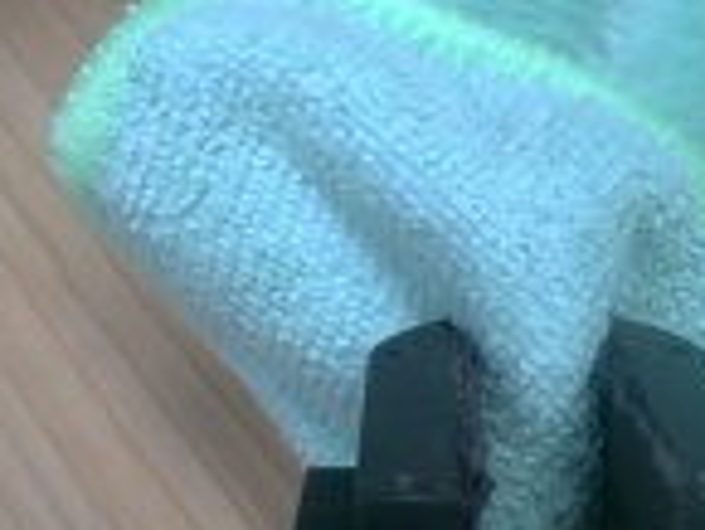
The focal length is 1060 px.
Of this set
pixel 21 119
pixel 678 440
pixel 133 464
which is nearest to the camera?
pixel 678 440

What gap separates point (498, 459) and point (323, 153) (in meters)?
0.030

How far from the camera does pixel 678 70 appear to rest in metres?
0.160

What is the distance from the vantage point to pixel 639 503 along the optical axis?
0.078m

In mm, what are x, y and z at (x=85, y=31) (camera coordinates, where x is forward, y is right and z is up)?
(189, -45, 40)

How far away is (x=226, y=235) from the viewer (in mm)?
91

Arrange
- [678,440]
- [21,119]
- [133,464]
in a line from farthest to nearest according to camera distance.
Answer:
[21,119]
[133,464]
[678,440]

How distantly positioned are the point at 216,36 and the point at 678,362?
0.047 metres

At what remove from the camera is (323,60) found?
3.60 inches

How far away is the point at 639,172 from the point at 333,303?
0.097ft

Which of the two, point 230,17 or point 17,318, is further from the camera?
point 17,318

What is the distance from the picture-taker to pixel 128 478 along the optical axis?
0.148m

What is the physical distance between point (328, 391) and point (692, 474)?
35 millimetres

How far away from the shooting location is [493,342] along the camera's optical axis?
0.088m

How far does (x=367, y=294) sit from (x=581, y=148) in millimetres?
23

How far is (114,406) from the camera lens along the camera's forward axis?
0.505ft

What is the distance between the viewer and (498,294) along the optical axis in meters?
0.087

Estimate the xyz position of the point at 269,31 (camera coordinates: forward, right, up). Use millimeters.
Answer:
(92, -7, 20)

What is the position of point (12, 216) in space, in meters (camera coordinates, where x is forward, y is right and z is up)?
(0.172, -0.053, 0.007)

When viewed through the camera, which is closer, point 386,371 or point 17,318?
point 386,371

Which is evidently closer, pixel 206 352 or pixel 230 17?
pixel 230 17

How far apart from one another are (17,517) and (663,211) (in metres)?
0.099

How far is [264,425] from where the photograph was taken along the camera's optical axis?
0.149 meters
